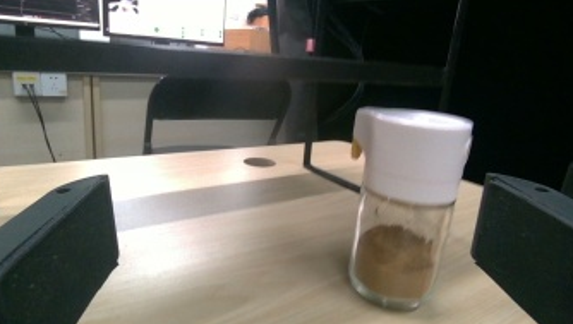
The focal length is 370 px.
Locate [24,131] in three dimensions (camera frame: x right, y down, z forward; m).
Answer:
(-1.025, -0.121, 1.379)

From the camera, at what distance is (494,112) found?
121.4 centimetres

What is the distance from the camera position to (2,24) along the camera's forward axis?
5.311ft

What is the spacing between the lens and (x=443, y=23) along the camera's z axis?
51.59 inches

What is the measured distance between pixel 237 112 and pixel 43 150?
876 mm

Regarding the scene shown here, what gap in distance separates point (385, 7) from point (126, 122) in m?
1.182

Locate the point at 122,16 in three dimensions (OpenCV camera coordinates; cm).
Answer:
(-80.2, -71.4, 176.4)

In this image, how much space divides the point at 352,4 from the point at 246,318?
1.503 meters

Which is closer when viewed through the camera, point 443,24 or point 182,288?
point 182,288

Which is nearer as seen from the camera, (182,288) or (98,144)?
(182,288)

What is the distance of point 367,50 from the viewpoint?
1.635 metres

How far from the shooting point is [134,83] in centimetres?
159.4

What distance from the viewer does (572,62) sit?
1.031m

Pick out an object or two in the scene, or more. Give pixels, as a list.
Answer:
- spice jar (407, 206)

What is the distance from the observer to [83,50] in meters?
0.205

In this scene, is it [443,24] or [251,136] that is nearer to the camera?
[443,24]

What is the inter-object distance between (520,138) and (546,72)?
19.2 centimetres

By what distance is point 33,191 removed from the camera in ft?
1.395
